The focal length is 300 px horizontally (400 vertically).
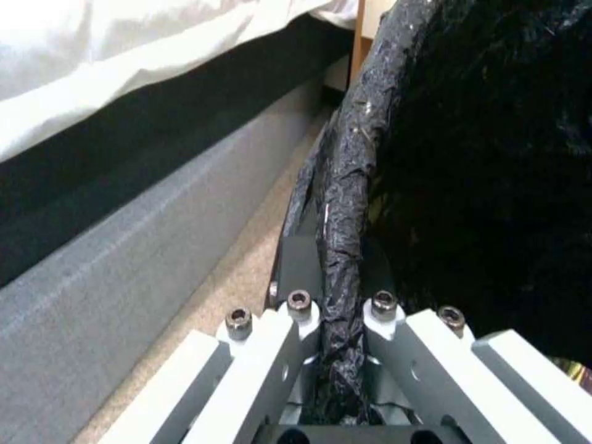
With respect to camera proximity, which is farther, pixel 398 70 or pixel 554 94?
pixel 554 94

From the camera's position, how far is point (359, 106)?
0.110 m

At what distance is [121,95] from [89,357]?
25.2 centimetres

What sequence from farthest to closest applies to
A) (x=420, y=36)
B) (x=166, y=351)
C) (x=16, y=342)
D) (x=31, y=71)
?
(x=166, y=351), (x=16, y=342), (x=31, y=71), (x=420, y=36)

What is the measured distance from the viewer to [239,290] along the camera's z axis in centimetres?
56.7

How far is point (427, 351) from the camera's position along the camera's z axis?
0.237ft

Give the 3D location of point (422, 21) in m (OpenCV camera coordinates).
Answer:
(0.051, -0.062, 0.122)

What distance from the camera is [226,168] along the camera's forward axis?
0.538 m

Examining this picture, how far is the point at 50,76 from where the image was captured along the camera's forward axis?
247mm

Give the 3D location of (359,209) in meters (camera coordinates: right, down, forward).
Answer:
(0.020, -0.004, 0.099)

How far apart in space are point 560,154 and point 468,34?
0.293ft

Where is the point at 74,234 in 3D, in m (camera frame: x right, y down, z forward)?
(-0.261, 0.007, 0.352)

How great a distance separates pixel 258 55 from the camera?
0.510 m

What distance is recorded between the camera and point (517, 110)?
0.588 feet

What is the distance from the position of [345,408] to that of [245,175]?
21.33 inches

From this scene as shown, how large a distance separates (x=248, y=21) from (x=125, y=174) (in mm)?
217

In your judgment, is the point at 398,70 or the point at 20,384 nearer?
the point at 398,70

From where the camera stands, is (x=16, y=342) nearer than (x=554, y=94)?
No

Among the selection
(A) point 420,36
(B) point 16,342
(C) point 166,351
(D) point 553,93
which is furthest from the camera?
(C) point 166,351

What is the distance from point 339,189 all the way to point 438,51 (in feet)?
0.295

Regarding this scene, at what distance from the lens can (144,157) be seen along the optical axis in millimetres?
398

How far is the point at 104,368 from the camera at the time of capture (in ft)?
1.340

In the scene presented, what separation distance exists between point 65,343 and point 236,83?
1.178 feet
